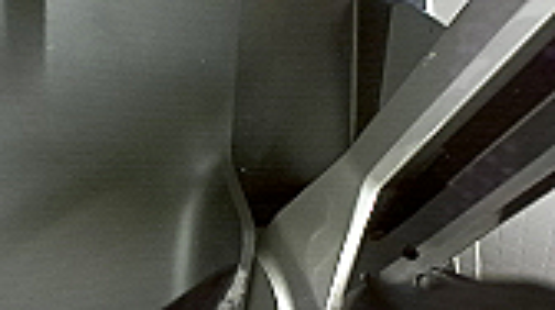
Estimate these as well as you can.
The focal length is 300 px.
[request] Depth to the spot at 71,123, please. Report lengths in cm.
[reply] I'd say 18.0 cm.
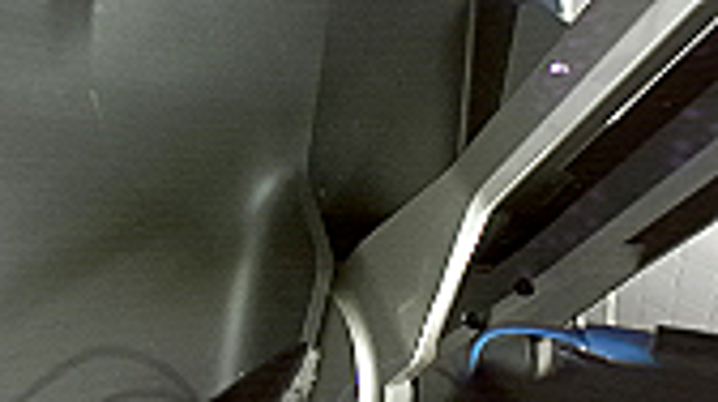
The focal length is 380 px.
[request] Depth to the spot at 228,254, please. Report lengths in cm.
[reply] I'd say 23.5 cm.
